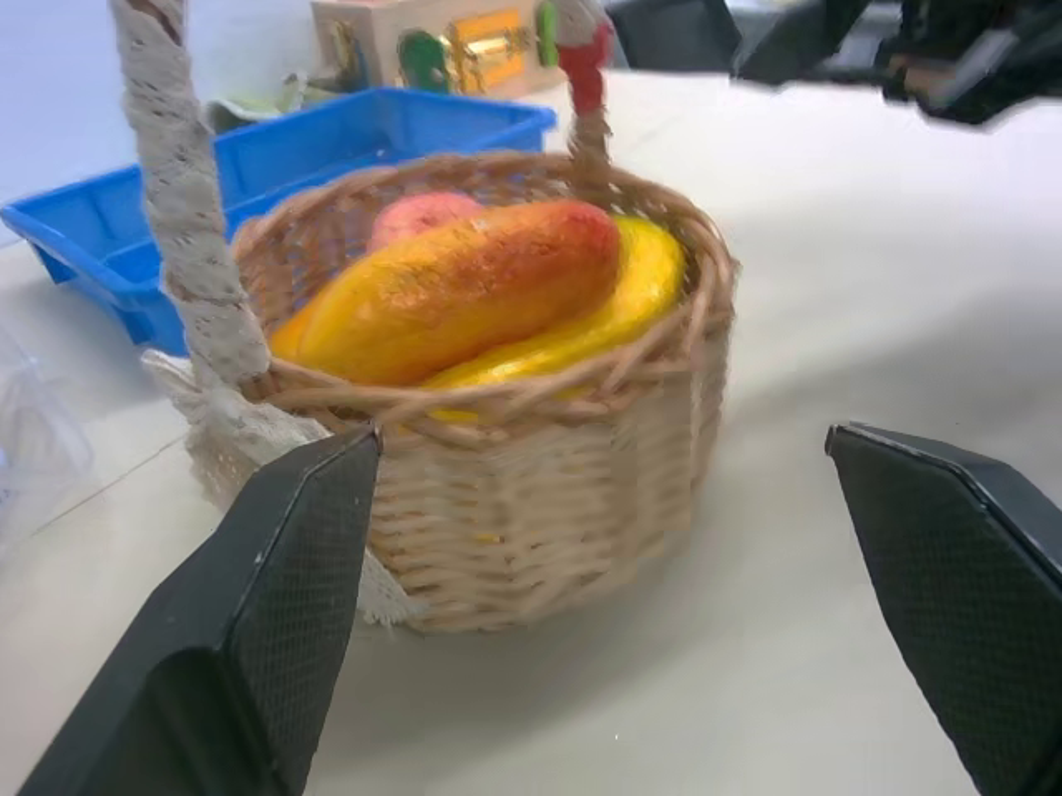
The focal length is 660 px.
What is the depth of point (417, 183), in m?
0.314
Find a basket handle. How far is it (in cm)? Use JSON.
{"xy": [175, 141], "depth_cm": 14.6}
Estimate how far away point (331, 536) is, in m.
0.080
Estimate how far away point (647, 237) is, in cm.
26.6
